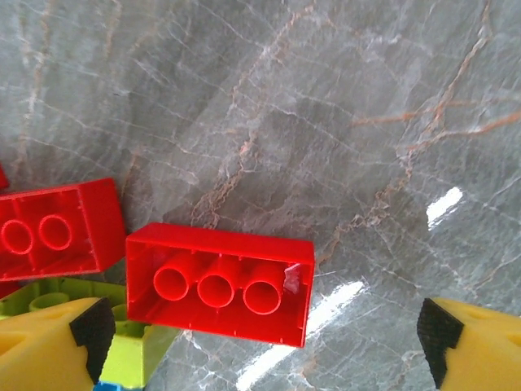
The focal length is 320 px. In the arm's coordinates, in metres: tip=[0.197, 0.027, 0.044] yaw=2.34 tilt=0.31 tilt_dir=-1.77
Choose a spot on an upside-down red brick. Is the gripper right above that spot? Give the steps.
Upside-down red brick: pixel (220, 281)
Spot straight below the gripper: (272, 289)
Error right in the image ≈ -0.020 m
Error up in the image ≈ -0.002 m
Image right, in the arm's axes = (cos(yaw), sin(yaw)) = (cos(2.34), sin(2.34)) = (-0.696, 0.718)
Image up, in the arm's axes = (-sin(yaw), cos(yaw)) = (-0.718, -0.696)
Move = error right × image right + error up × image up = -0.020 × (-0.696, 0.718) + (-0.002) × (-0.718, -0.696) = (0.015, -0.013) m
Goal = tip + move = (0.197, 0.027) + (0.015, -0.013) = (0.212, 0.014) m
Length of the move = √(0.015² + (-0.013)²) = 0.01985 m
Lined up (within 0.02 m)? 0.01985 < 0.02, so yes
